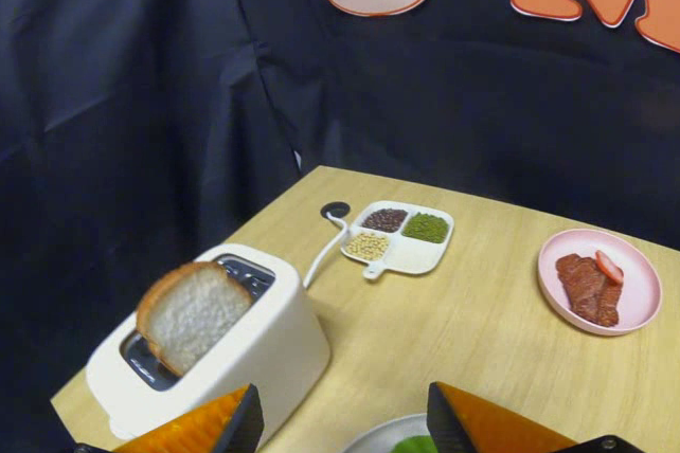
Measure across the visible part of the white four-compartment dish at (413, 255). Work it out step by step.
Physical span ~ 15.1 cm
Opposite edges: (349, 234), (443, 251)
Span in the image = sqrt((443 - 349)**2 + (251 - 234)**2) = 96 px
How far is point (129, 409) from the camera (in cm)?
19.3
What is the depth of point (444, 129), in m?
0.681
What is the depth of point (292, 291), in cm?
27.5
